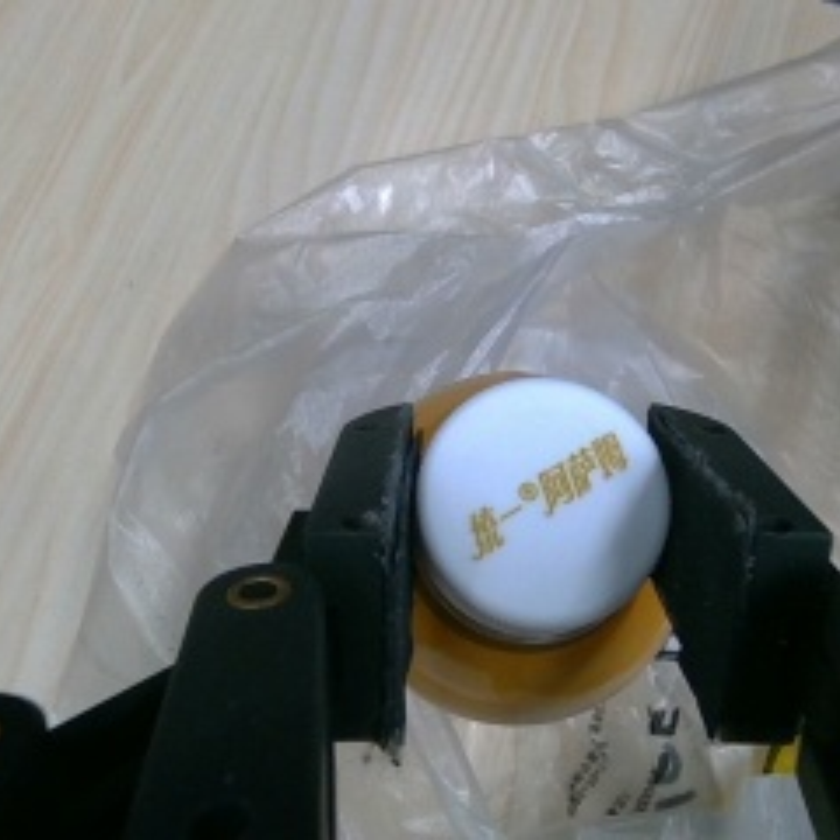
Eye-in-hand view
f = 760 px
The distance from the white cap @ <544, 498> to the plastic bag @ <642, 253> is 8 inches.
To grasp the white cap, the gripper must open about 1 inch.
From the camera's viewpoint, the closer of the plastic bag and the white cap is the white cap.
